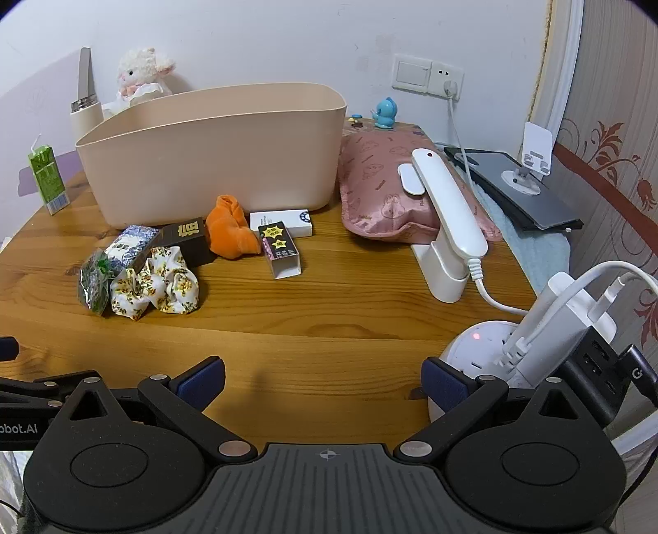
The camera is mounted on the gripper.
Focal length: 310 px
<question>how far between the surface at <482, 477> and the surface at <330, 289>
Round it. Don't use digits.</question>
<answer>Twenty-one centimetres.</answer>
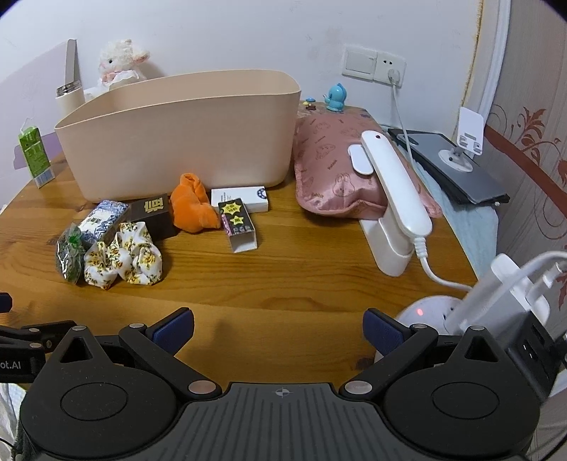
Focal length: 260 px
<question>how far between the surface at <417, 282> and the surface at <473, 309>
Round it. Don't use digits.</question>
<answer>Ten centimetres.</answer>
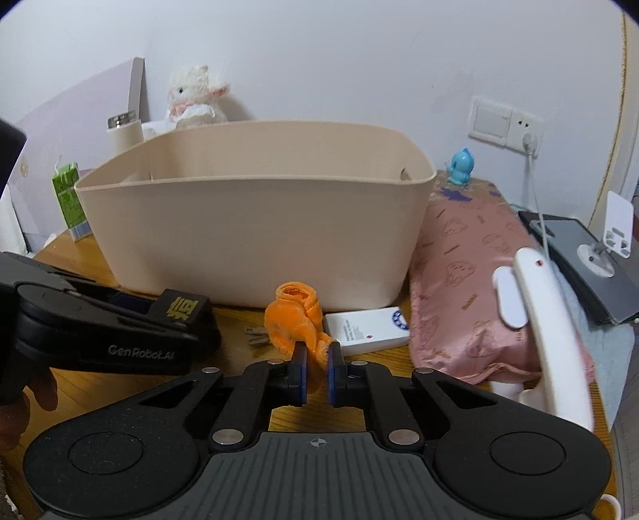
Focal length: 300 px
<question>how far between the surface at <119, 303> and the surface at <259, 309>
Round it. Don't use digits.</question>
<answer>Eleven centimetres.</answer>
